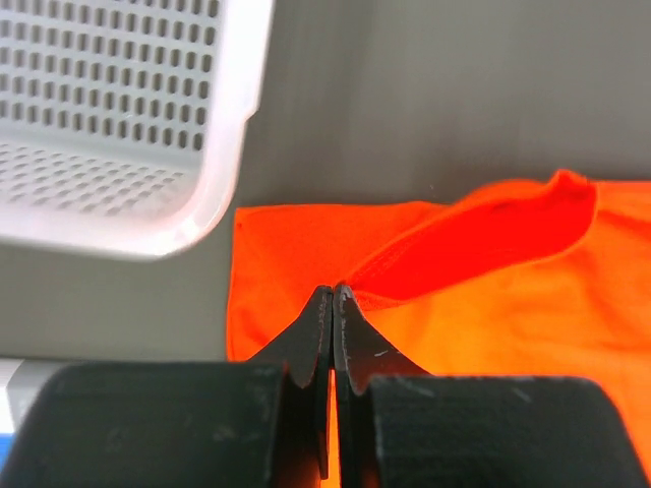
How far does the point at (451, 191) lie from the point of view of this shot?
A) 502 millimetres
B) 256 millimetres
Answer:
B) 256 millimetres
Find the distance between the point at (219, 159) and the camera.
A) 217 millimetres
B) 153 millimetres
C) 107 millimetres
D) 309 millimetres
Answer:
B) 153 millimetres
farther from camera: the point at (348, 356) or the point at (117, 313)?
A) the point at (348, 356)
B) the point at (117, 313)
Answer:
B) the point at (117, 313)
Where along the depth axis is the point at (80, 107), counting from the camera?
A) 902 millimetres
B) 470 millimetres
C) 128 millimetres
D) 245 millimetres
Answer:
D) 245 millimetres
Is the point at (516, 146) nearer than 130 millimetres to the camera or not?
A) Yes
B) No
Answer:
B) No
Quick check: how far is the point at (348, 356) from the point at (451, 191)?
A) 198 millimetres
B) 563 millimetres
C) 280 millimetres
D) 397 millimetres
Answer:
A) 198 millimetres
